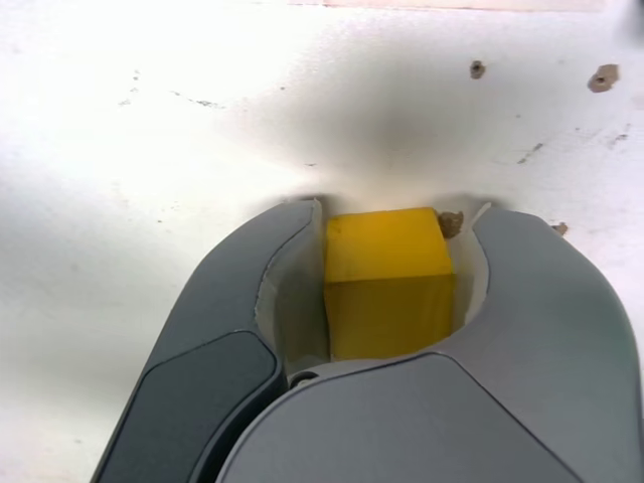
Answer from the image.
In this image, is the spot at pixel column 622, row 149 over 8cm away from the camera? (Y/N)
Y
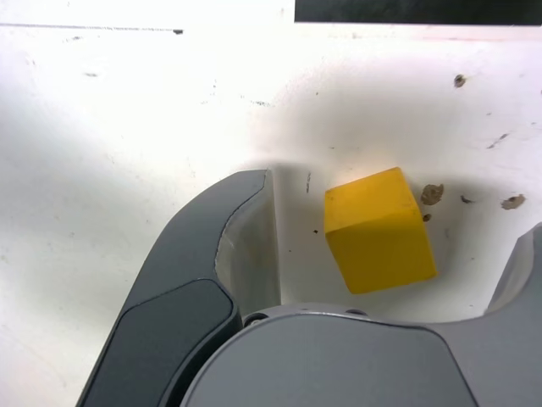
In this image, is the yellow cube @ column 379, row 230 over 9cm away from the camera? (Y/N)
Y
